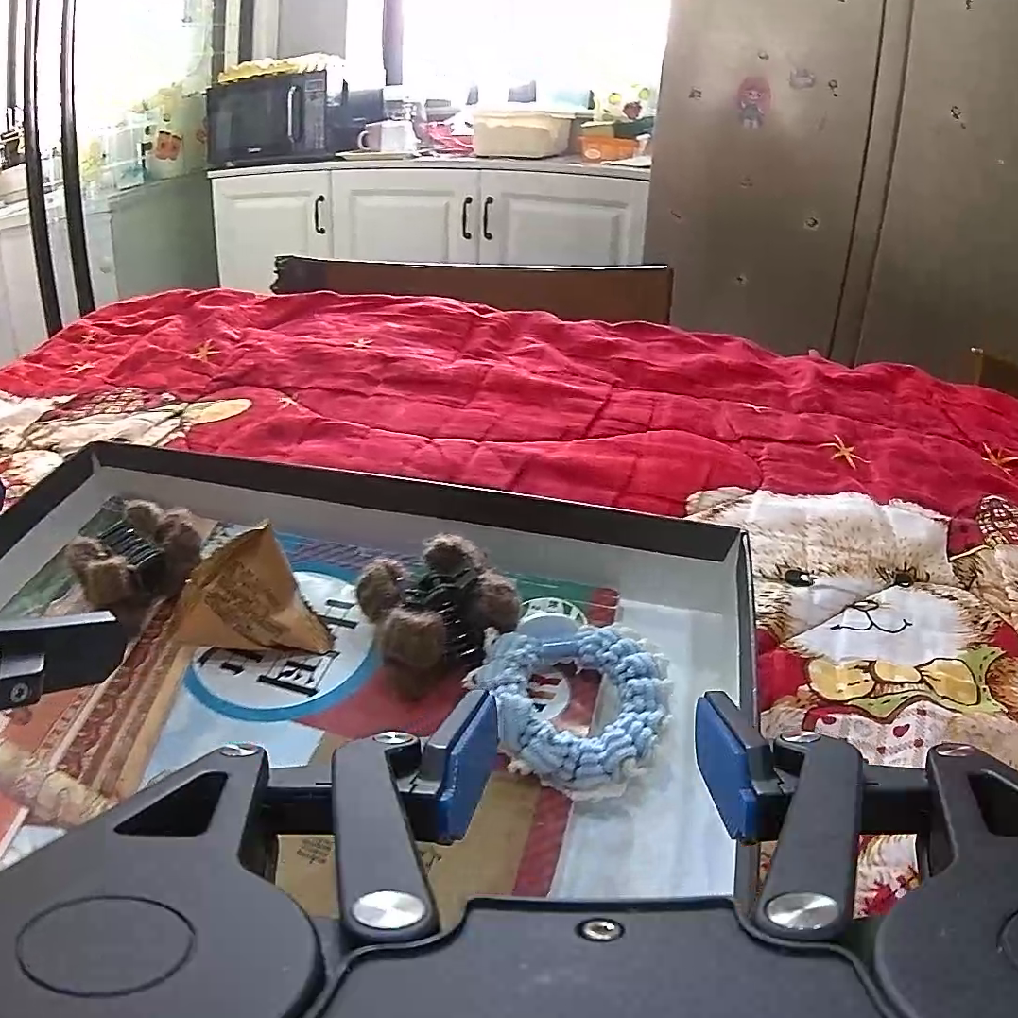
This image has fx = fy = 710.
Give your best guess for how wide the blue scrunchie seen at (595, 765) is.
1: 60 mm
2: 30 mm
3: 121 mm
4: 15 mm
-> 1
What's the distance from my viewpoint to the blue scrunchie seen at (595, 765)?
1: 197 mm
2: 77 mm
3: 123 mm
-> 1
